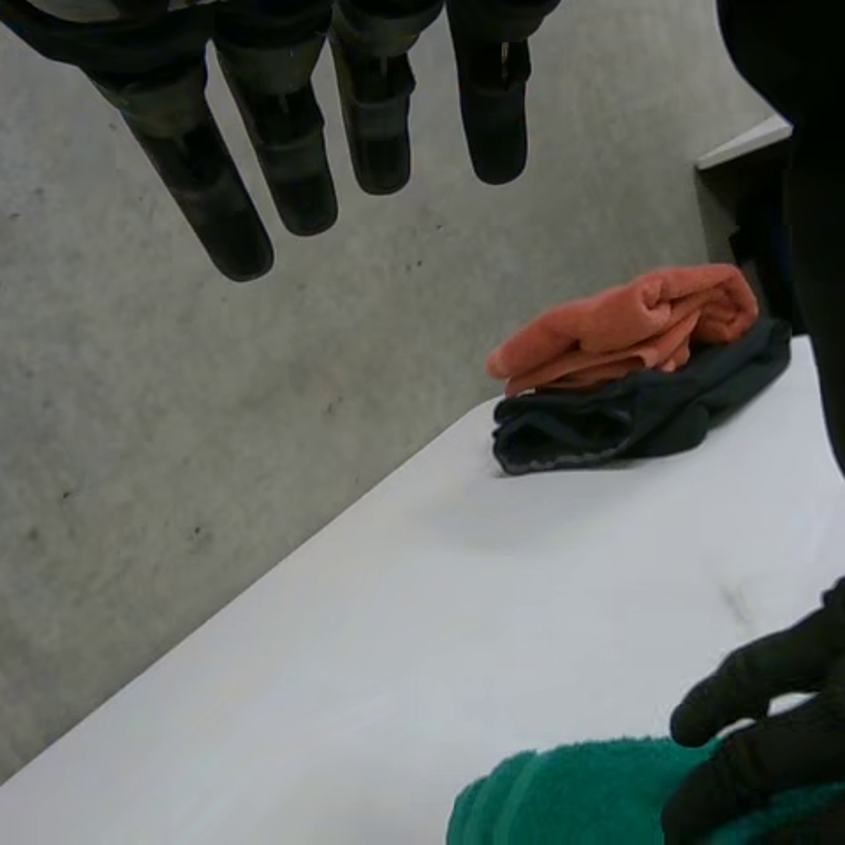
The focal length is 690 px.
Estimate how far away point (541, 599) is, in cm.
45.0
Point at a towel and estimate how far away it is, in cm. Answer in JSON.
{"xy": [641, 324], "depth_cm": 53.6}
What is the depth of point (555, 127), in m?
1.21
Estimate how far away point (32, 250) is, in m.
0.58
